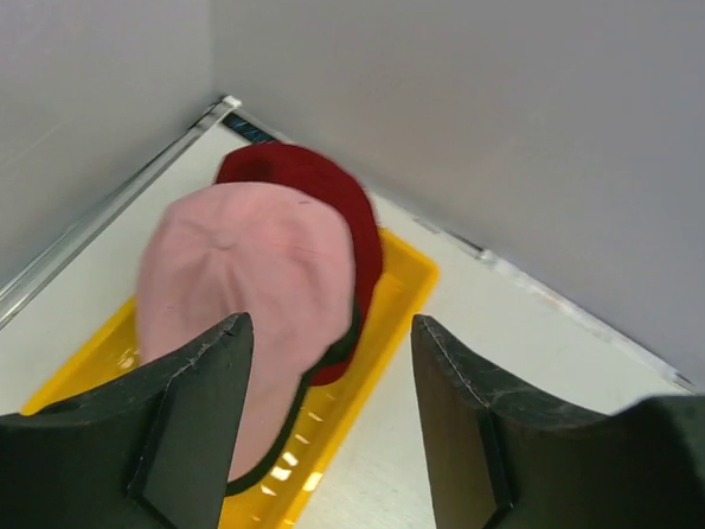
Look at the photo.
Query: Please report the distance between the lens and the point at [561, 306].
Result: 0.657 m, roughly.
Query: Less than 0.3 m between the lens and the point at [147, 196]? True or false?
Result: false
Query: Determine whether the point at [236, 36] is positioned at a distance of less than 1 m from the camera. True or false?
Result: true
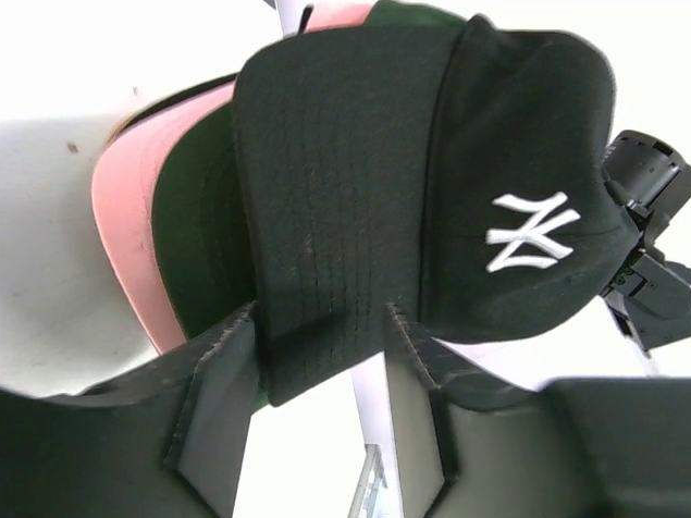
Query: Please report the distance between the lens and the point at [221, 230].
Result: 0.150 m, roughly.
Query: Less than 0.09 m between the lens and the point at [603, 261]? True or false?
Result: false
Query: Determine whether the point at [330, 410] is positioned at a distance of less than 0.32 m from the camera. True or false?
Result: false
